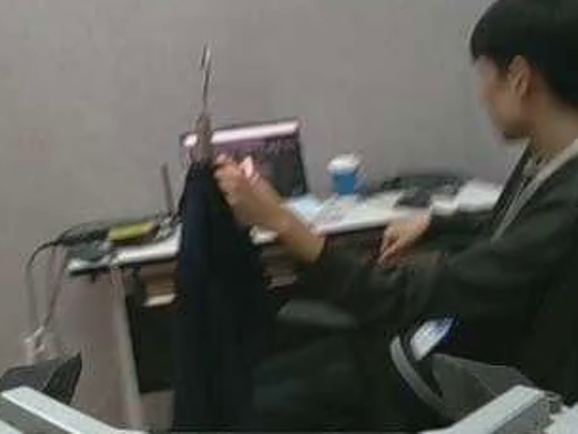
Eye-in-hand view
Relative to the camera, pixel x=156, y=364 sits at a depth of 207 centimetres.
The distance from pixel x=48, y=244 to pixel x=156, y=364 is 45 centimetres.
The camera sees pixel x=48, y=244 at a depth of 196 centimetres.
